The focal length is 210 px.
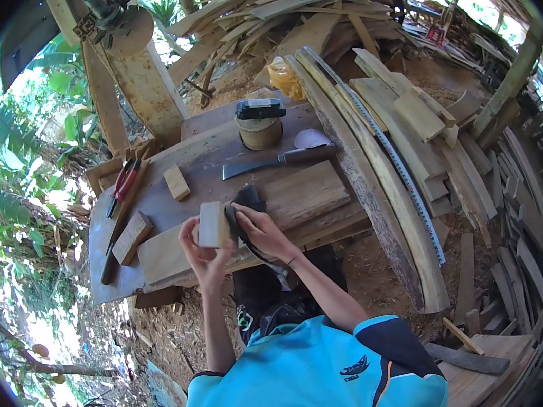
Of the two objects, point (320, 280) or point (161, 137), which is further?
point (161, 137)

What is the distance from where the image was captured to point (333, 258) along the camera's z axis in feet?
1.910

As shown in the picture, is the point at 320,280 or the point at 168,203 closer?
the point at 320,280

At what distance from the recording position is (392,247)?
360 mm

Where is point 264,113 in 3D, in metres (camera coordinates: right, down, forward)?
(-0.017, -0.195, 0.426)

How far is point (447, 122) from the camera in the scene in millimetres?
359

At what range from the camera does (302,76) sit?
565 millimetres

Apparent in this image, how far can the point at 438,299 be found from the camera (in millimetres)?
278

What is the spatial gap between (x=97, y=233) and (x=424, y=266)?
2.768ft

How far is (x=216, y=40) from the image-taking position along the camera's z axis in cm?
146.8

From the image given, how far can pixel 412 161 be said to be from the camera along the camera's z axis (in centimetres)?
38.8

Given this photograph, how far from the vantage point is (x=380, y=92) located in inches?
17.30

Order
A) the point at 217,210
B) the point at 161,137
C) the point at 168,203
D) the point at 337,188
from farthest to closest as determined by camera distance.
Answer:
the point at 161,137 → the point at 168,203 → the point at 337,188 → the point at 217,210

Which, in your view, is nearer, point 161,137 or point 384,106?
point 384,106

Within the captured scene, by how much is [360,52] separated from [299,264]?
0.750m

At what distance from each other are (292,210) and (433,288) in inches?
13.19

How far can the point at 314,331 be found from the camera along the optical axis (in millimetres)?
328

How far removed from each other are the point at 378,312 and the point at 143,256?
116.9 centimetres

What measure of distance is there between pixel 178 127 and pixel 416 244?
87.0 cm

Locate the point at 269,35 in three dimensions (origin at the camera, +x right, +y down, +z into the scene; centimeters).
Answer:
(-3.6, -177.2, 168.5)

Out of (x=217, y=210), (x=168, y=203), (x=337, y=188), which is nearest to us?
(x=217, y=210)

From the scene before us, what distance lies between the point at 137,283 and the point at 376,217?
22.33 inches

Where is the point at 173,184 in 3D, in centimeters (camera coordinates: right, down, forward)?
(-23.9, -4.8, 47.0)
